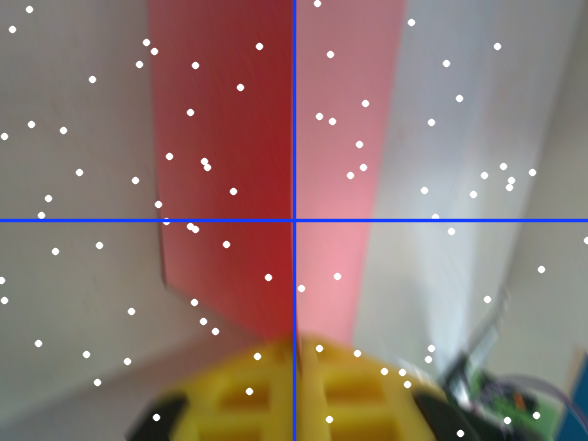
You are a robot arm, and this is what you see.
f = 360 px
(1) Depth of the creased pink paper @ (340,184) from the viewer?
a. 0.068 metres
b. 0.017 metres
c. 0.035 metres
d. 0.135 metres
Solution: d. 0.135 metres
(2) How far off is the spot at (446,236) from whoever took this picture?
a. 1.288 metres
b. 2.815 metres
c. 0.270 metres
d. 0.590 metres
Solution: c. 0.270 metres
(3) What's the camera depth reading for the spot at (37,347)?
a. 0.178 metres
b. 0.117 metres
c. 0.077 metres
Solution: c. 0.077 metres
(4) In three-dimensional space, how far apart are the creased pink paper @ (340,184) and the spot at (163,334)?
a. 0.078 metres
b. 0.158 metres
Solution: a. 0.078 metres
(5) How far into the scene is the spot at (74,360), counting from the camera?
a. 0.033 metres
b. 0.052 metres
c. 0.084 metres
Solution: c. 0.084 metres
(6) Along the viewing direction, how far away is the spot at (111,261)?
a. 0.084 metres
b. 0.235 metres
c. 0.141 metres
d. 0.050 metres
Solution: a. 0.084 metres
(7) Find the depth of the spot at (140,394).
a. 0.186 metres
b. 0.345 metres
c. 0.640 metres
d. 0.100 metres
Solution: d. 0.100 metres
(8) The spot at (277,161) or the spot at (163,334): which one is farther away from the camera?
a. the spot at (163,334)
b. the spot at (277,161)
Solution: a. the spot at (163,334)
